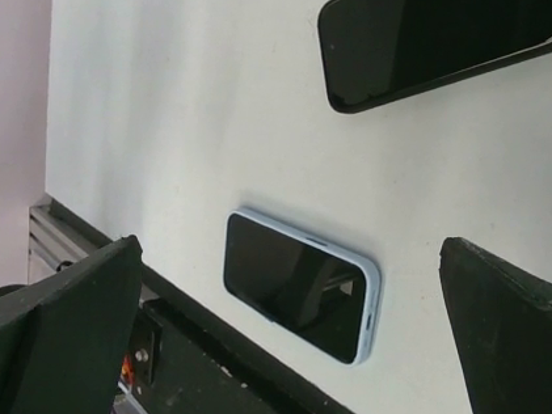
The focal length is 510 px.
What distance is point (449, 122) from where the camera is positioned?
11.10 inches

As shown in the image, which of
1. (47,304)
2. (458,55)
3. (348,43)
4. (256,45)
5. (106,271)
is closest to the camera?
(47,304)

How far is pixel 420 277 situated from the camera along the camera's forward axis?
0.304 metres

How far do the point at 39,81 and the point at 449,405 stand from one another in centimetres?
71.4

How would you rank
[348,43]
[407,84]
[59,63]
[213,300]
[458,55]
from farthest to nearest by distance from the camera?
[59,63] → [213,300] → [348,43] → [407,84] → [458,55]

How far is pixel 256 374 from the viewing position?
439 millimetres

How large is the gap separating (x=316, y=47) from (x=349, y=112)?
2.35 inches

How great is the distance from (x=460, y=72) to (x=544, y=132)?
53mm

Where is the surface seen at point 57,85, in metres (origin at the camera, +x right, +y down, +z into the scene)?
(-0.307, -0.171, 0.722)

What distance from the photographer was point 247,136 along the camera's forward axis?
41.5cm

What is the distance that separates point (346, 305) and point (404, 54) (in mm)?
160

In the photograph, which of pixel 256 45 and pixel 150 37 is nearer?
pixel 256 45

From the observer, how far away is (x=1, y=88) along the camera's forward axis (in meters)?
0.733

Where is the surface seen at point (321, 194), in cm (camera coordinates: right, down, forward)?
(3.2, -0.9, 35.9)

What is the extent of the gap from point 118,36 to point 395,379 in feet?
1.517

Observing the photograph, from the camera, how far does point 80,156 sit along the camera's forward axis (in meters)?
0.675

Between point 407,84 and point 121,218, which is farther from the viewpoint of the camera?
point 121,218

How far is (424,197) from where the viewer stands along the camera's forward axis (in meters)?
0.298

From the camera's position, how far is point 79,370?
0.359 ft

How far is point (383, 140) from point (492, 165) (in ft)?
0.238

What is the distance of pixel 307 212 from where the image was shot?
1.217ft

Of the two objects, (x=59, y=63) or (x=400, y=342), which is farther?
(x=59, y=63)

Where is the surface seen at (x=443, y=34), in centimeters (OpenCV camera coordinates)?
(9.0, -9.3, 26.9)
